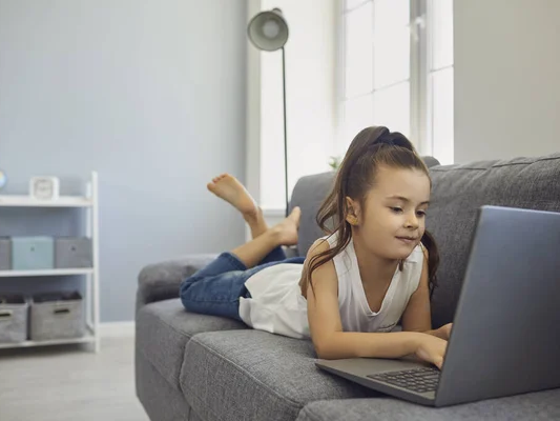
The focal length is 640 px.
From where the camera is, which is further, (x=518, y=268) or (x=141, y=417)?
(x=141, y=417)

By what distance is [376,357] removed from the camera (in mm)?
1147

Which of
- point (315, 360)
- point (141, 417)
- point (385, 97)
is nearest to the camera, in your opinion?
point (315, 360)

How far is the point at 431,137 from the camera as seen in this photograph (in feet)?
9.41

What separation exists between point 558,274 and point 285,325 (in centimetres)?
80

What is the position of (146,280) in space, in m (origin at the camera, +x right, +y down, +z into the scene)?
(-0.47, 0.25, 2.27)

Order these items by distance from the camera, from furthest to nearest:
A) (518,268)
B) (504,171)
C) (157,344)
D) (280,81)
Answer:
(280,81) > (157,344) > (504,171) > (518,268)

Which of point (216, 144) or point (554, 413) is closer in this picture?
point (554, 413)

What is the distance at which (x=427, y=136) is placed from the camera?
287 cm

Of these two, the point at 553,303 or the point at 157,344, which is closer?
the point at 553,303

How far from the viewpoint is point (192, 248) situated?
4.01 meters

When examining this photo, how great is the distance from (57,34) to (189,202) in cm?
124

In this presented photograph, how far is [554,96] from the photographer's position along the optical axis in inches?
76.5

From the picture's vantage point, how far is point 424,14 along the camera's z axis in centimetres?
286

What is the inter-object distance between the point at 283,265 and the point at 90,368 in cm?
160

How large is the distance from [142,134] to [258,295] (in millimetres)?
2379

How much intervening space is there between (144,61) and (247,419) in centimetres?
308

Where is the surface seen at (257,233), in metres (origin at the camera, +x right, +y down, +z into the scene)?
(-0.08, 0.08, 2.32)

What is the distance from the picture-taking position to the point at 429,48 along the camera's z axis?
9.40 ft

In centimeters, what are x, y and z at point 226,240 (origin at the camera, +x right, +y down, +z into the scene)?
(-34, 19, 408)

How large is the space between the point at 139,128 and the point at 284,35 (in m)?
1.19

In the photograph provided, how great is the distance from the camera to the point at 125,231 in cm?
386

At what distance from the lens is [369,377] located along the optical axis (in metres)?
0.99
